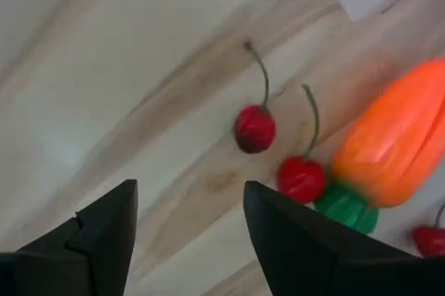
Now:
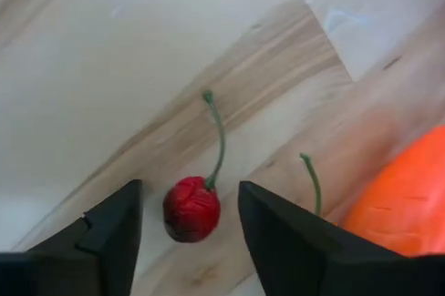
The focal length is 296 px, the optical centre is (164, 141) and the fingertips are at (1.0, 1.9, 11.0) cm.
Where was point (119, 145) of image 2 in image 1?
[162, 79]
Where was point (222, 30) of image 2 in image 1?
out of view
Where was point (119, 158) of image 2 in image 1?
[163, 90]
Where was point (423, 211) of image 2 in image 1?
[398, 136]
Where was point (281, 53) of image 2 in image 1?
[290, 1]
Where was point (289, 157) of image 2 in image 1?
[295, 87]
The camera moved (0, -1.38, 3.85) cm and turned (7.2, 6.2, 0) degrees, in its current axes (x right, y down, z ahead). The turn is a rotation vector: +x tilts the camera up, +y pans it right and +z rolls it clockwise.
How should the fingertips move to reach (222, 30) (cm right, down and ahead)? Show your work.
Match in image 1: out of view, so can't triangulate
Depth ≈ 9.5 cm
Right of the camera = (x - centre x) * depth / focal length = (222 - 164) * 9.5 / 296 = 1.9 cm
Down from the camera = (y - centre y) * depth / focal length = (30 - 141) * 9.5 / 296 = -3.6 cm
Offset = (right, down, depth) - fingertips = (1.9, -3.6, 9.5) - (1.0, 1.9, 11.0) = (0.9, -5.5, -1.5) cm
Between the fingers? no
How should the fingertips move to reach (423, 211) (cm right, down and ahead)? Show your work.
Match in image 1: (398, 136)
Lens distortion: small
With the camera's turn undone = (398, 136) rotated by (-7.2, -6.2, 0) degrees = (351, 172)
Disparity in x = 351 - 423 = -72 px
Pixels from centre = 351 - 164 = 187 px
Depth = (focal length * move right - pixels from centre * move ahead) / disparity = (296 * 0 - 187 * 3.85) / (-72) = (0 - 719.95) / (-72) = -719.95 / (-72) = 10.0 cm
Right of the camera ≈ 8.9 cm
Down from the camera ≈ 2.4 cm
Offset = (right, down, depth) - fingertips = (8.9, 2.4, 10.0) - (1.0, 1.9, 11.0) = (7.9, 0.5, -1.0) cm
Between the fingers? no
